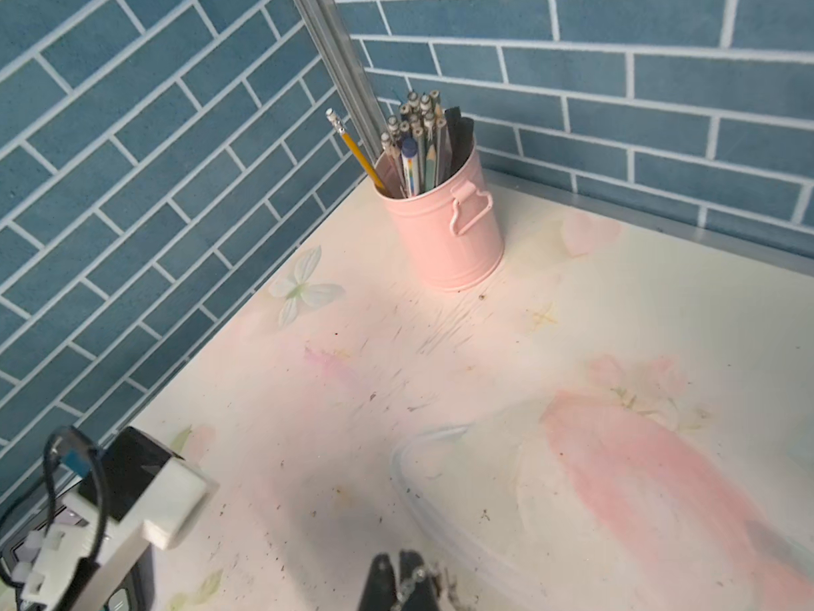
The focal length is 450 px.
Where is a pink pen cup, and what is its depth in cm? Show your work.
Location: (445, 221)
Edges: (405, 247), (492, 209)
Size in pixels = sqrt((492 - 405)**2 + (247 - 209)**2) = 95 px
True size ~ 8.2 cm
Depth = focal length * true size / size in pixels = 450 * 8.2 / 95 = 38.8 cm
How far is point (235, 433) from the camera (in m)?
0.463
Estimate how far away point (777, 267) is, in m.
0.342
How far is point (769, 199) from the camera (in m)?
0.335
